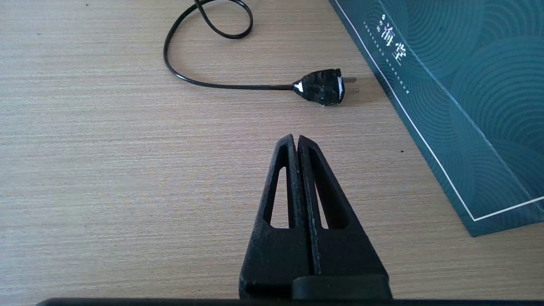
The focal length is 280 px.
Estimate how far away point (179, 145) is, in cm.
24.4
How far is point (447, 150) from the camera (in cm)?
23.2
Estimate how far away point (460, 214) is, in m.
0.234
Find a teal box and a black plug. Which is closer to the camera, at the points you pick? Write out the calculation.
Teal box: at (452, 52), depth ~ 20.3 cm
Black plug: at (320, 87), depth ~ 25.4 cm
Depths: 20.3 < 25.4
Closer: teal box
